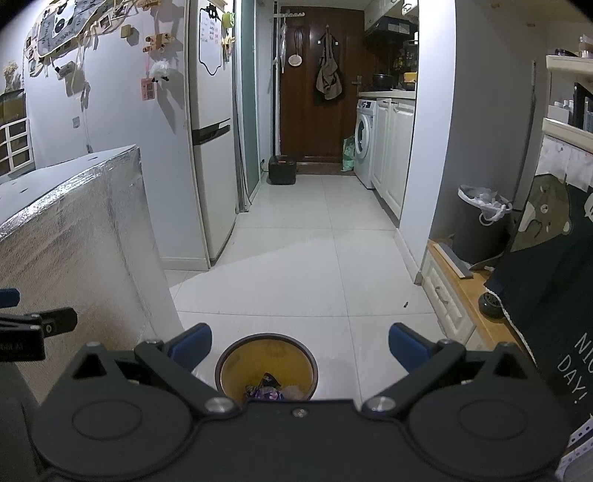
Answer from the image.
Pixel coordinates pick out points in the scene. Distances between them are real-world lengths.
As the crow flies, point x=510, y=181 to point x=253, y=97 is 6 ft.
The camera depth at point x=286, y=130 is 10 ft.
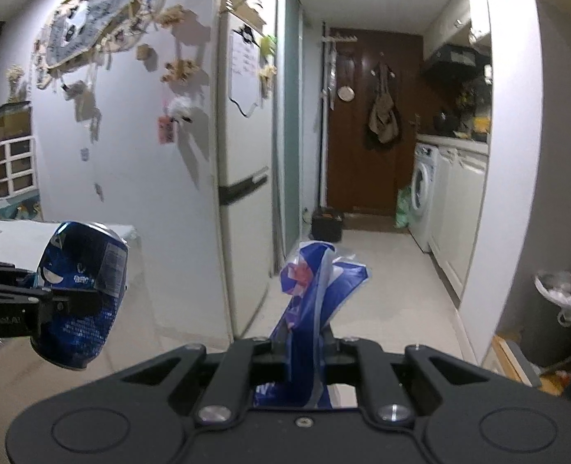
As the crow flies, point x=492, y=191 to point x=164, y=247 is 5 ft.
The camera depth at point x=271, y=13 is 4 ft.
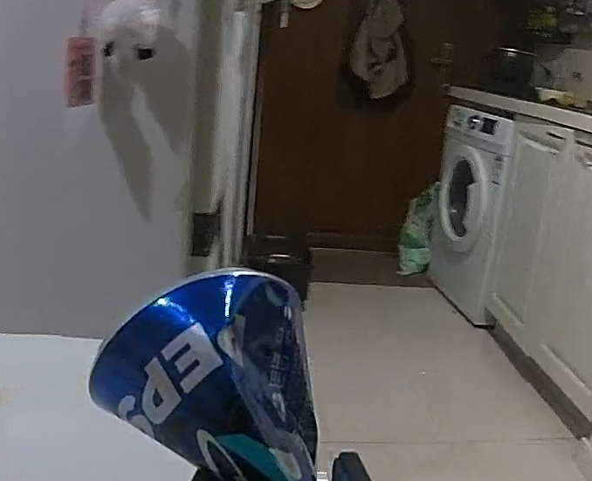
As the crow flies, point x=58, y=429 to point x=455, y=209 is 8 ft.
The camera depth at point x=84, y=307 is 3 ft.
